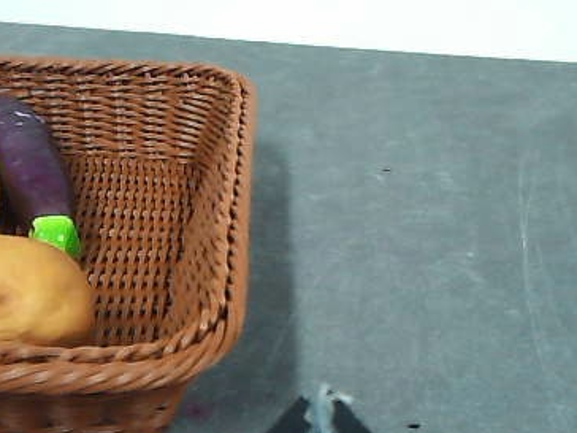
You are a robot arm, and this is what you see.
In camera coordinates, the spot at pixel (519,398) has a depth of 30.4 centimeters.
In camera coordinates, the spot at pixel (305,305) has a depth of 35.7 centimeters.
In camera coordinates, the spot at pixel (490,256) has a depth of 40.4 centimeters.
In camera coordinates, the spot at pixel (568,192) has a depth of 47.6 centimeters.
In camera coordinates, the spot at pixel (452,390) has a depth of 30.7 centimeters.
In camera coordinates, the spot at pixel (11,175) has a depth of 36.3 centimeters.
